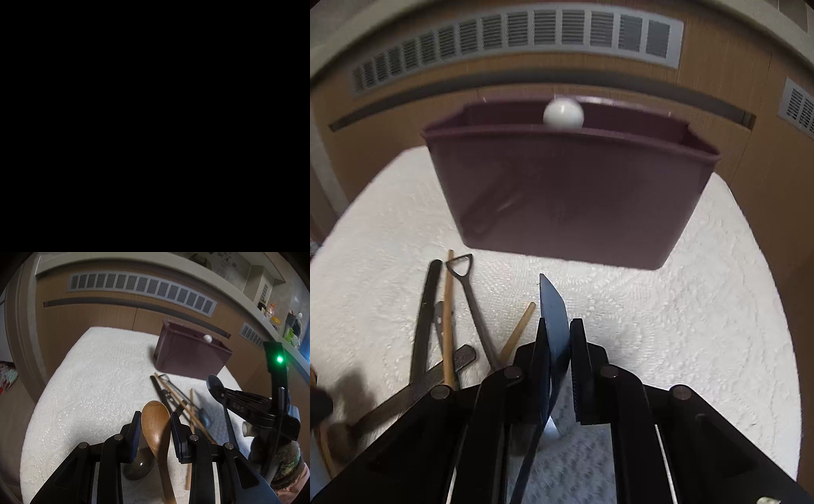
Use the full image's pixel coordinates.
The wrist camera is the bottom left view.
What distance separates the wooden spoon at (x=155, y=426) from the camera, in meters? The wooden spoon at (x=155, y=426) sits about 0.106 meters away.
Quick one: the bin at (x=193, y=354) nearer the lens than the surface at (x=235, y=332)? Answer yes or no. yes
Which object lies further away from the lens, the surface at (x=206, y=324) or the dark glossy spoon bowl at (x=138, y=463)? Looks like the surface at (x=206, y=324).
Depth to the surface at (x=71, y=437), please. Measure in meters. The camera is 0.121 meters from the surface at (x=71, y=437).
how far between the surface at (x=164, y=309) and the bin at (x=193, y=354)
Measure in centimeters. 25.3 centimeters or so.
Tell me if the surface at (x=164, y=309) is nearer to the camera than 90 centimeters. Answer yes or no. yes
